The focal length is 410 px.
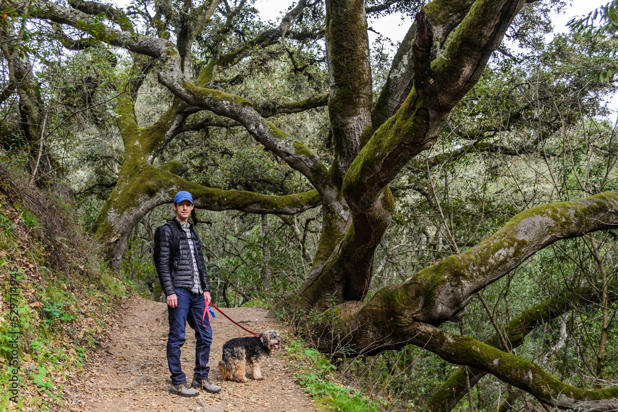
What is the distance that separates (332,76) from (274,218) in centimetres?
1052

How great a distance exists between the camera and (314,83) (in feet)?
40.0

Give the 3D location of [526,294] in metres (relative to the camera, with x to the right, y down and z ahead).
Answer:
(6.78, 2.75, 12.64)

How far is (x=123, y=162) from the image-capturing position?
34.3 ft

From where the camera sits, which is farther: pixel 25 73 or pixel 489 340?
pixel 489 340

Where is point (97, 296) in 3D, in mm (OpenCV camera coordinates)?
(-3842, 1654, 7398)

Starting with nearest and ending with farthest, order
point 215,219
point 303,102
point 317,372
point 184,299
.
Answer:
point 184,299
point 317,372
point 303,102
point 215,219

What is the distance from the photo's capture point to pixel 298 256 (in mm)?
13875

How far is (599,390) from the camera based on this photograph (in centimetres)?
500

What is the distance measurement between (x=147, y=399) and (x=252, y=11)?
10811 millimetres

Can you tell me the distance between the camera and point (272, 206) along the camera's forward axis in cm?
995

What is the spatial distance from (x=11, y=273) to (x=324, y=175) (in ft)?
16.6

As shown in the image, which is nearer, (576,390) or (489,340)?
(576,390)

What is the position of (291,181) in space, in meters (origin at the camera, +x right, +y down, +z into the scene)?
(-0.53, -0.73, 12.23)

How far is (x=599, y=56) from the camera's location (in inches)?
310

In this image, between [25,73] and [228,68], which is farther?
[228,68]

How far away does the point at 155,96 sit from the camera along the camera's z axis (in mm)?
14773

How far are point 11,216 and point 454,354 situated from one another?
252 inches

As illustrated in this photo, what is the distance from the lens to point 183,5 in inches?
423

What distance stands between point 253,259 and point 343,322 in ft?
25.6

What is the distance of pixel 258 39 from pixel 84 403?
10.3 meters

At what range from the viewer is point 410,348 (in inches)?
423

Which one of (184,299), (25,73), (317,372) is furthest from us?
(25,73)
